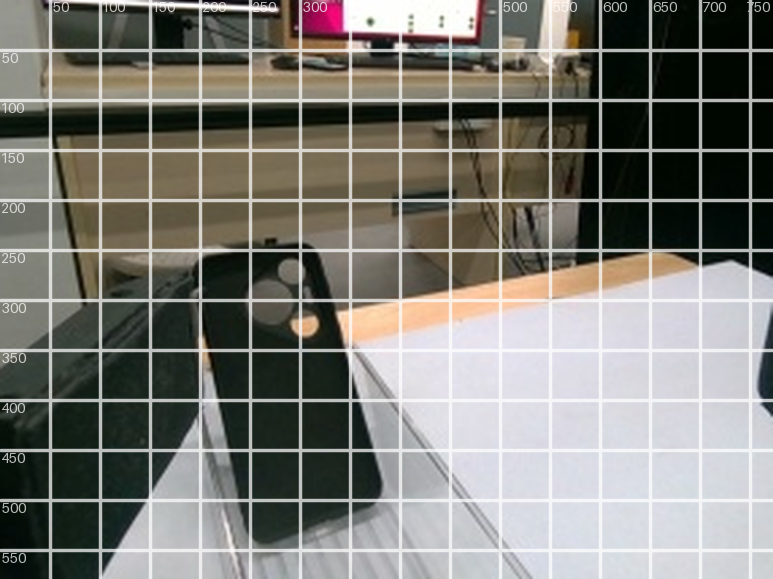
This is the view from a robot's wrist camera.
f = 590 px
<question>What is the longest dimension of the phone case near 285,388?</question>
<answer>approx. 0.164 metres</answer>
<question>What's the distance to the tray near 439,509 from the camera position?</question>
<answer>approx. 0.277 metres</answer>
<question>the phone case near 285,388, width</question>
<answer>approx. 0.076 metres</answer>
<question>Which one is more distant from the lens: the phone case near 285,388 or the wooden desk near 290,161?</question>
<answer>the wooden desk</answer>
